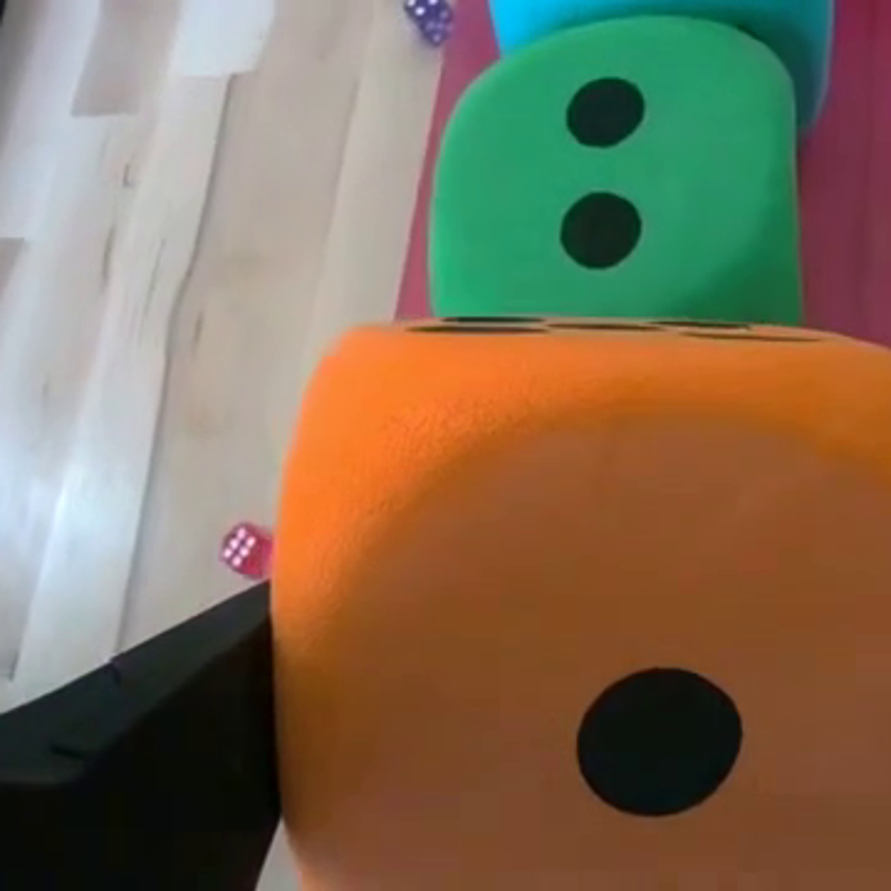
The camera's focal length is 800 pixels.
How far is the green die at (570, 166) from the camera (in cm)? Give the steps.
Real span ≈ 7.4 cm
Edges: (438, 164), (795, 172)
Span in the image = √((795 − 438)² + (172 − 164)²) = 357 px
Depth = focal length × real span ÷ span in the image = 800 × 7.4 ÷ 357 = 16.6 cm
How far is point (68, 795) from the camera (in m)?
0.055
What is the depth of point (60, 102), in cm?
32.5
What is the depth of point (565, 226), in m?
0.161
